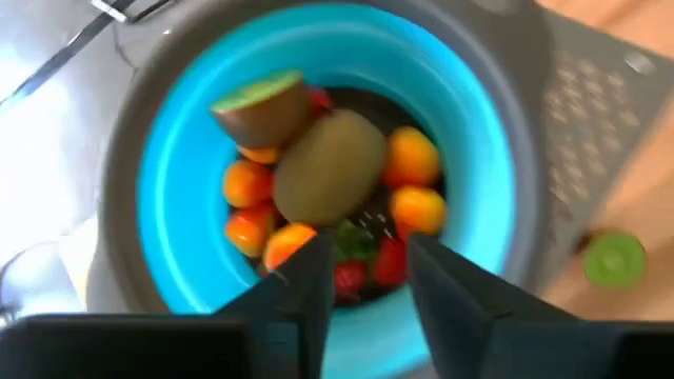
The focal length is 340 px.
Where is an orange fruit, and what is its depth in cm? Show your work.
Location: (293, 235)
Edge pixels: (263, 261), (305, 225)
Size in pixels = √((305 - 263)² + (261 - 225)²) = 55 px
Actual size ≈ 2.9 cm
Depth = focal length × actual size / size in pixels = 340 × 2.9 / 55 = 17.9 cm
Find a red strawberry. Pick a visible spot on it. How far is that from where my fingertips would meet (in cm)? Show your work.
Where the fingertips would meet: at (370, 251), depth ≈ 11.0 cm
Red strawberry: at (390, 270), depth ≈ 18.7 cm
Ahead = object depth - fingertip depth = 18.7 - 11.0 = 7.7 cm
Right of the fingertips ≈ 1.8 cm
Down from the fingertips ≈ 2.4 cm
Distance = √(ahead² + right² + down²) = √(7.7² + 1.8² + 2.4²) = 8.3 cm
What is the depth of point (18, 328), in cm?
3.4
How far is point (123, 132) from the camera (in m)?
0.165
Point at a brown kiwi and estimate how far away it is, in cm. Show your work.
Location: (263, 114)
Edge pixels: (228, 132), (309, 94)
Size in pixels = √((309 - 228)² + (132 - 94)²) = 89 px
Actual size ≈ 4.5 cm
Depth = focal length × actual size / size in pixels = 340 × 4.5 / 89 = 17.2 cm
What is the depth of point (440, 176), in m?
0.188
